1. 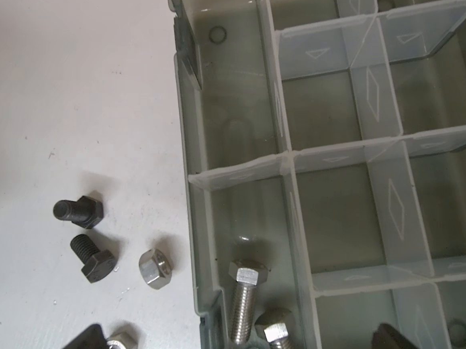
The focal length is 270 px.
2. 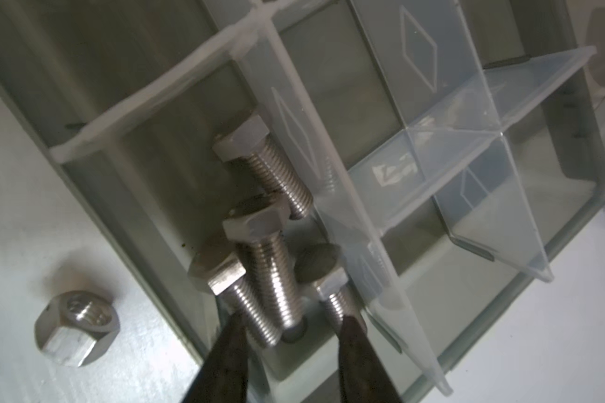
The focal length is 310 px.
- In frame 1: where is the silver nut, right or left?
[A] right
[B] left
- B
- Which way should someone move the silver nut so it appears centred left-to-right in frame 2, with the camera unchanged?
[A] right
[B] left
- A
